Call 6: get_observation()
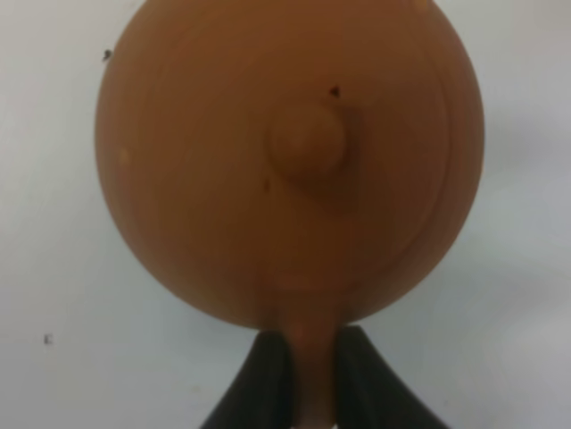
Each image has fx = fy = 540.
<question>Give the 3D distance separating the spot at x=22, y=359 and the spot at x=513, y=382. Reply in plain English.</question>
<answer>Somewhere around 23.2 centimeters.</answer>
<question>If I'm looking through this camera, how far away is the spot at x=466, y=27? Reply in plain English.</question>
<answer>Depth: 24.6 centimeters.</answer>
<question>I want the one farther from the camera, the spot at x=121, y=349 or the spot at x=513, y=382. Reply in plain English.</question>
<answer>The spot at x=513, y=382 lies farther out.</answer>
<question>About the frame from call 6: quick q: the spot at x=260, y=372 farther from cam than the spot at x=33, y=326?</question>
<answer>No.</answer>
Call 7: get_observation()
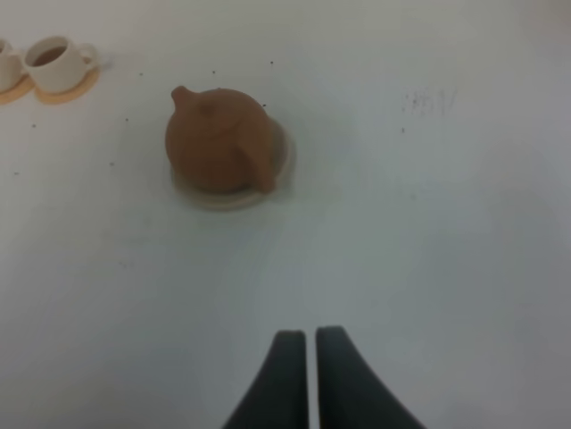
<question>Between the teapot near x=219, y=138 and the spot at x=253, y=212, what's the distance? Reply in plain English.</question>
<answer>That's roughly 6.6 centimeters.</answer>
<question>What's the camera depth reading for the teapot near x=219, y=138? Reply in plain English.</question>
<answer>Somewhere near 43.0 centimeters.</answer>
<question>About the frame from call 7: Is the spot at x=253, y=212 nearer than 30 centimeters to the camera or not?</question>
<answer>No.</answer>
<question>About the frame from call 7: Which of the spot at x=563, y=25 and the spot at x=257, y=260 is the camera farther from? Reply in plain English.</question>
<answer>The more distant is the spot at x=563, y=25.</answer>
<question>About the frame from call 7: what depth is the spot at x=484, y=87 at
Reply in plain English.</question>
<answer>About 47.4 centimeters from the camera.</answer>
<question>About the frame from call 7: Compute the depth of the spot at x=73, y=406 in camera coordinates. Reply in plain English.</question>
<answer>The depth is 36.8 centimeters.</answer>
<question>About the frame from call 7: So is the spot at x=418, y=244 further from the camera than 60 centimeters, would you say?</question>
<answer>No.</answer>
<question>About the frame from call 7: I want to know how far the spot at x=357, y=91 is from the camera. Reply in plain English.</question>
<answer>It's roughly 50.5 centimeters from the lens.</answer>
